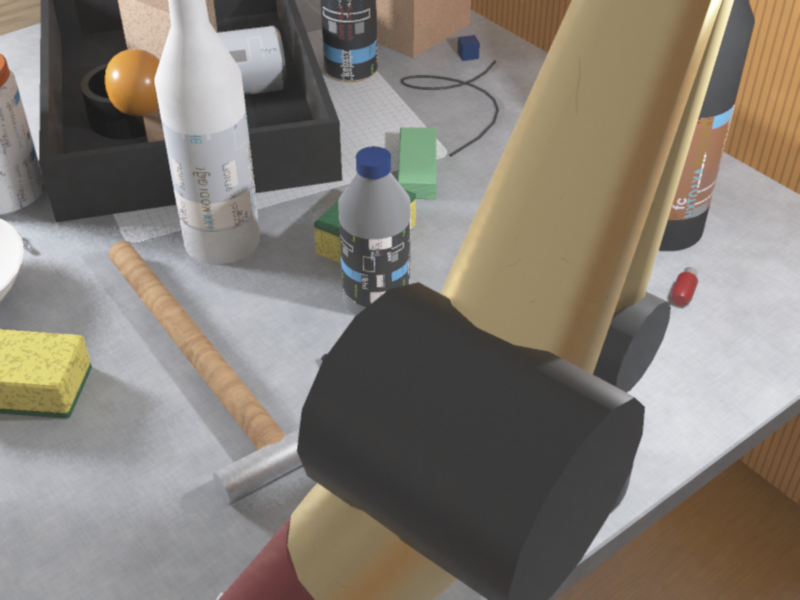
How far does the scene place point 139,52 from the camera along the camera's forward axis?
3.651 feet

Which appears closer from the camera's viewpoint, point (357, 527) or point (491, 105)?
point (357, 527)

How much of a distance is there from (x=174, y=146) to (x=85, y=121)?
1.037 feet

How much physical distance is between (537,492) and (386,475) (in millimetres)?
46

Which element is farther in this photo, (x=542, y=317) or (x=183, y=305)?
(x=183, y=305)

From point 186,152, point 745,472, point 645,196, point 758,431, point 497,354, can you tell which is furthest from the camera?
point 745,472

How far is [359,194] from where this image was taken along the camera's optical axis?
2.959 ft

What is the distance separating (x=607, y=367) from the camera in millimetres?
697

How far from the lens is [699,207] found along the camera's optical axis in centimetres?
102.2

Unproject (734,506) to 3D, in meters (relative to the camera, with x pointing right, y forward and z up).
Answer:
(0.496, 1.569, -0.306)

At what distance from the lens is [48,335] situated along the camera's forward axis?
0.91m

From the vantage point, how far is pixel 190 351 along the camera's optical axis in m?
0.92

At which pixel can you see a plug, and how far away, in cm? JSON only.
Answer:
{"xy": [684, 286], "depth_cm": 98.2}

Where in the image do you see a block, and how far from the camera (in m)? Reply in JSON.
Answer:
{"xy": [468, 48], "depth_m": 1.315}

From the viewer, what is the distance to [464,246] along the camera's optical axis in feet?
1.12

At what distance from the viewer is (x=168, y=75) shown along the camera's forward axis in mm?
912

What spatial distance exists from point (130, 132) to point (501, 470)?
997mm

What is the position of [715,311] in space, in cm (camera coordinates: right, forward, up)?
(29.4, 98.7, -1.1)
